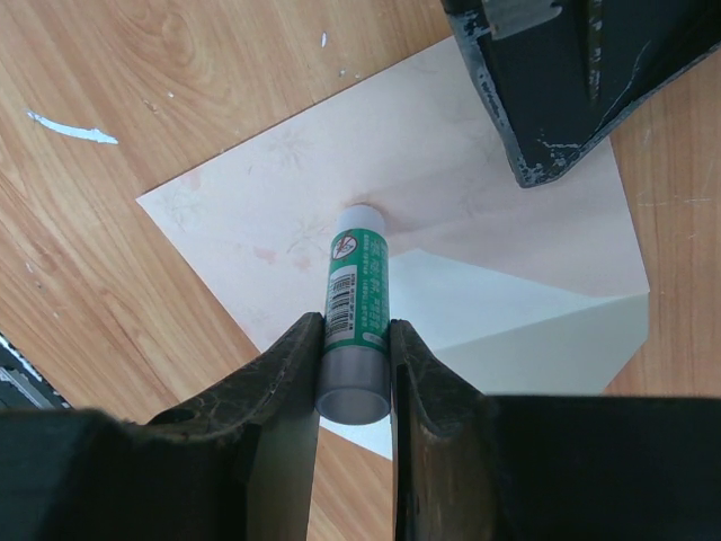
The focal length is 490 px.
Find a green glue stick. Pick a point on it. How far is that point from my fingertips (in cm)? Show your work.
Where the fingertips would meet: at (355, 326), depth ≈ 14.9 cm
Green glue stick: at (357, 287), depth ≈ 14.1 cm
Ahead = object depth − fingertip depth = 14.1 − 14.9 = -0.8 cm
Right of the fingertips ≈ 0.1 cm
Down from the fingertips ≈ -1.2 cm
Total distance = √(ahead² + right² + down²) = √((-0.8)² + 0.1² + (-1.2)²) = 1.4 cm
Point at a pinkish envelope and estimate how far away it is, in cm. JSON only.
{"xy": [442, 170], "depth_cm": 16.4}
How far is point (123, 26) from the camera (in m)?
0.151
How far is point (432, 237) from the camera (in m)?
0.179
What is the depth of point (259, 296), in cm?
20.6
